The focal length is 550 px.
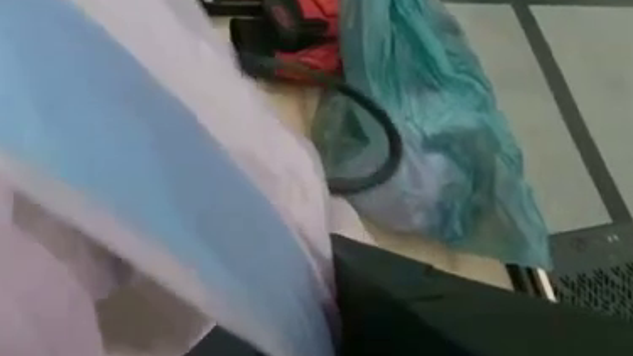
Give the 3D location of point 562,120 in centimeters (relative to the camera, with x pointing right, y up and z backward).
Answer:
(78.6, 18.8, -184.4)

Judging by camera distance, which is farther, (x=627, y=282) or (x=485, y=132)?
(x=627, y=282)

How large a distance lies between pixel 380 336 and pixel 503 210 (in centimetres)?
47.2

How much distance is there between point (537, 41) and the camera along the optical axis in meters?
2.004

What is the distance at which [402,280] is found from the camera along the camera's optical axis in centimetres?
7.1

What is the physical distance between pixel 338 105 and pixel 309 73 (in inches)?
2.93

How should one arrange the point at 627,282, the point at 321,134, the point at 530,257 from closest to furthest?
the point at 530,257 → the point at 321,134 → the point at 627,282

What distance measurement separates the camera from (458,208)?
1.744 feet

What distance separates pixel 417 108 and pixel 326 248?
46.2 cm

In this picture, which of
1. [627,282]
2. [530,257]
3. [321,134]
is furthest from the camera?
[627,282]

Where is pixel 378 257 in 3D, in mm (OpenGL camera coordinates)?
(9, -12, -85)

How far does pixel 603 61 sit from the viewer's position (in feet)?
6.672

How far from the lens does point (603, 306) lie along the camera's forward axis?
0.847m

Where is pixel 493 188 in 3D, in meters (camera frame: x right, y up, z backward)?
(0.158, -0.008, -0.515)

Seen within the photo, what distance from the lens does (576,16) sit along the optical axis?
6.967 feet

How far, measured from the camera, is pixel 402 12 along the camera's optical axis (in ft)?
1.866

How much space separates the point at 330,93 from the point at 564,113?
1.476 m

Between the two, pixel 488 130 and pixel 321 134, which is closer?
pixel 488 130

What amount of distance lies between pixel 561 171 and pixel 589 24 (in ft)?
2.360

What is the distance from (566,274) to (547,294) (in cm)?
29.6

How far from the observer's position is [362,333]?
67mm

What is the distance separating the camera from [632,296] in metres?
0.868
